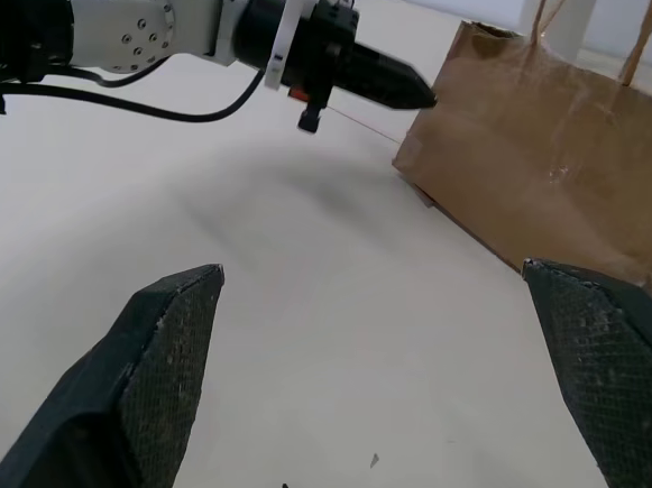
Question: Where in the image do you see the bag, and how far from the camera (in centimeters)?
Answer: 548,169, 26.8 centimeters

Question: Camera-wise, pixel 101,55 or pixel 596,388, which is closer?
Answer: pixel 596,388

